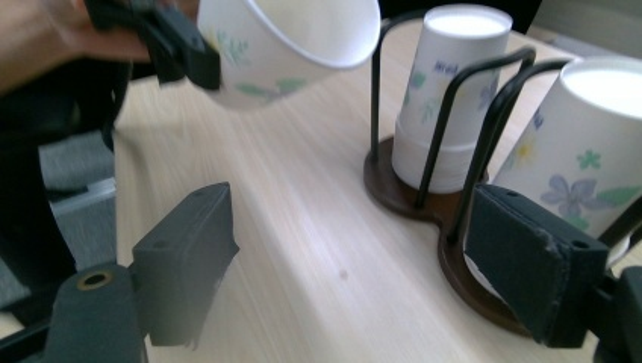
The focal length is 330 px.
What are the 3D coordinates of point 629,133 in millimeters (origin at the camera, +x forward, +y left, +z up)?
(122, -115, 18)

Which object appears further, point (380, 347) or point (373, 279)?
point (373, 279)

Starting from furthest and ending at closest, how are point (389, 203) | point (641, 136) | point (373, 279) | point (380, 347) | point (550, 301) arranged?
1. point (389, 203)
2. point (373, 279)
3. point (380, 347)
4. point (641, 136)
5. point (550, 301)

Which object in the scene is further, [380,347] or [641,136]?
[380,347]

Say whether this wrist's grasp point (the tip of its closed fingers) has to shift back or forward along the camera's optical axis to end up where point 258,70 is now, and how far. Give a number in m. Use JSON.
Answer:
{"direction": "forward", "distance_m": 0.020}

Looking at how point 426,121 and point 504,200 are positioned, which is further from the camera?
point 426,121

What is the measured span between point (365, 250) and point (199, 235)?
0.19m

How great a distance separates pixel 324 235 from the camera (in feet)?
0.86

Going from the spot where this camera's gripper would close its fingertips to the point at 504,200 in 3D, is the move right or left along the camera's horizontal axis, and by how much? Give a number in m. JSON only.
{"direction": "right", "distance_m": 0.039}

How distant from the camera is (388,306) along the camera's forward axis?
21.8 centimetres

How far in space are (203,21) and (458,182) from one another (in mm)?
214

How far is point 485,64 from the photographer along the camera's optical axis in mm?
181

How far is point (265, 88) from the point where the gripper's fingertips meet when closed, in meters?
0.07

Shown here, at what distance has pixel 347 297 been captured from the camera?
224mm

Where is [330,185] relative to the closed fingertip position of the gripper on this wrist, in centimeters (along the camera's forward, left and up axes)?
(18.9, -0.1, 0.3)

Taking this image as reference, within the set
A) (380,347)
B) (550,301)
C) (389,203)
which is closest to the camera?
(550,301)

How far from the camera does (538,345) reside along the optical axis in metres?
0.20

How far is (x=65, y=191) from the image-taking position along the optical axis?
1040mm

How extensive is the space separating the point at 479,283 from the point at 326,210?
12.6cm

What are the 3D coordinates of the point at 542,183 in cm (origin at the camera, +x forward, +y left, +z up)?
(15.2, -10.4, -0.1)

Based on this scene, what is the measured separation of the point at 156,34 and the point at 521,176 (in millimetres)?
188

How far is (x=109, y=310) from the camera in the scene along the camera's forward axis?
0.170ft

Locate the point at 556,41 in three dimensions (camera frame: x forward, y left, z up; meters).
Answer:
(1.378, -0.996, 0.590)

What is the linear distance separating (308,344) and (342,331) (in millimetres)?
23

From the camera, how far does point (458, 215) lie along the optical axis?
8.55 inches

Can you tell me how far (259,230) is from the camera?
269 millimetres

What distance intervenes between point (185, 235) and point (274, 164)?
0.860 ft
